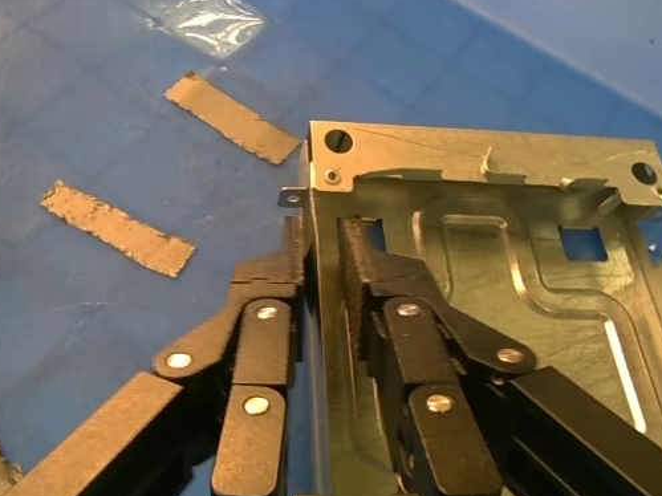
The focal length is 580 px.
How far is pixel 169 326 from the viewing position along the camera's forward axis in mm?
226

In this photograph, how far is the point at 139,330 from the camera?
0.223 metres

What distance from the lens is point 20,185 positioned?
24.0 centimetres

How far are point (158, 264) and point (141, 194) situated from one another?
36 millimetres

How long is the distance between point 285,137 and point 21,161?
0.400ft

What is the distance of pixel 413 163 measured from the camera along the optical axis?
0.178 meters

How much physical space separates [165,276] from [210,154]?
0.067 m

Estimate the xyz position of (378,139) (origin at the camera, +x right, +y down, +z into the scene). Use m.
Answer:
(0.014, -0.033, 0.179)

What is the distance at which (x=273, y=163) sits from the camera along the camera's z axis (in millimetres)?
276

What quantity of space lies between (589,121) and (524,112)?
0.136 ft

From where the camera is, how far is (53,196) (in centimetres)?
24.1

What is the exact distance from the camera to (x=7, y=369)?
0.206 meters

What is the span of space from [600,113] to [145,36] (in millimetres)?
265

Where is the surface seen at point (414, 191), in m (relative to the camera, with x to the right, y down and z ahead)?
(0.026, -0.018, 0.187)

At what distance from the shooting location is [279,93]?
0.977 feet

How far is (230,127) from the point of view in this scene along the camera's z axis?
11.00 inches

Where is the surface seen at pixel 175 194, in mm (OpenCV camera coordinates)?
(-70, -24, 256)

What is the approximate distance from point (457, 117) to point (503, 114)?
29 millimetres
